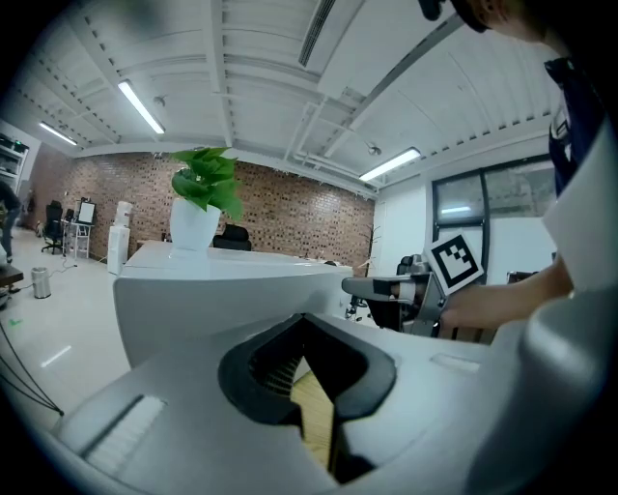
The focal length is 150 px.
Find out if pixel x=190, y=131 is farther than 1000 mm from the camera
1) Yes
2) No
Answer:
1) Yes
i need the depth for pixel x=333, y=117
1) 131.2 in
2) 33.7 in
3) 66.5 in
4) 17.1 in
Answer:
3) 66.5 in
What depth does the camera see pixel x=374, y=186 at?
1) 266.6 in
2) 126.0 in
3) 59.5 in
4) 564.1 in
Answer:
2) 126.0 in
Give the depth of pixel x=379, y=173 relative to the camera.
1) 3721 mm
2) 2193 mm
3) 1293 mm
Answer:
2) 2193 mm
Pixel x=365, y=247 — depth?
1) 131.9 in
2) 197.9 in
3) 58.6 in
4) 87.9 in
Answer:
1) 131.9 in
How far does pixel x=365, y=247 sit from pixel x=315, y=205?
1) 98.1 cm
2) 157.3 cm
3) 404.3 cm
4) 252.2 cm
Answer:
2) 157.3 cm
